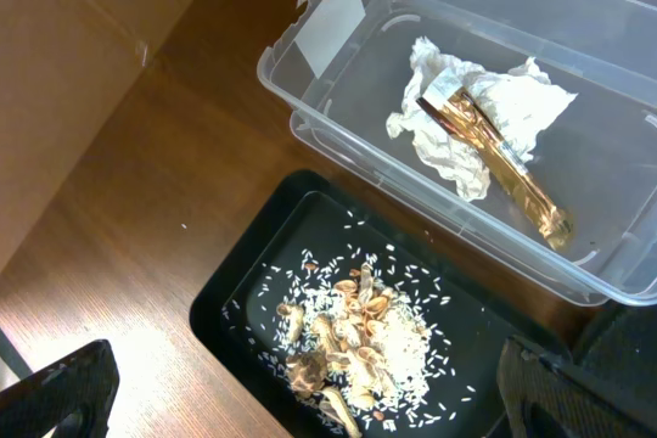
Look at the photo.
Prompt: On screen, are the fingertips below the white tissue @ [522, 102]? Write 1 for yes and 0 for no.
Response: 1

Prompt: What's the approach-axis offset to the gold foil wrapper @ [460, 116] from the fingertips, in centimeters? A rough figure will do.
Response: 26cm

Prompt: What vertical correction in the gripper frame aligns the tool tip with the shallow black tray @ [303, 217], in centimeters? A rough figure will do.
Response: down by 10cm

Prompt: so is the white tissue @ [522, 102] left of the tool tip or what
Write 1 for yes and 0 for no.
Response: 0

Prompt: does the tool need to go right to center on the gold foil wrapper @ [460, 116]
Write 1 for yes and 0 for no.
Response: 1

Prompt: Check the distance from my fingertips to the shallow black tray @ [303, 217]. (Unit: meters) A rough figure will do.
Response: 0.31m

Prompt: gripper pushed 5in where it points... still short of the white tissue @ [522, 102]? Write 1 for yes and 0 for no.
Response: 1

